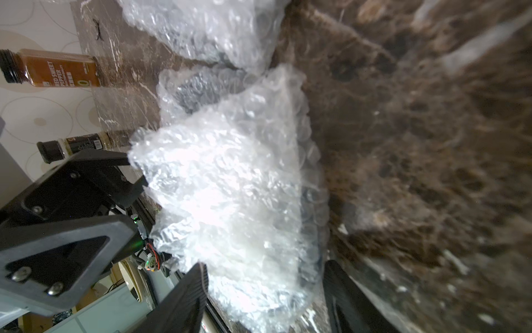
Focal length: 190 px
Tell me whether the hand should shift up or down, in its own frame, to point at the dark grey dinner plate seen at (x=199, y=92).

Up.

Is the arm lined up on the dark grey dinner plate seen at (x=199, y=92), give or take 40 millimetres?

No.

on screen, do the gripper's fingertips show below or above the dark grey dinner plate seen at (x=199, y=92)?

Below.

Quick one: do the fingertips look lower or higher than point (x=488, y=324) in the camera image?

Higher.

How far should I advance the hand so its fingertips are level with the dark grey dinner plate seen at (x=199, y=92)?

4.8 centimetres.

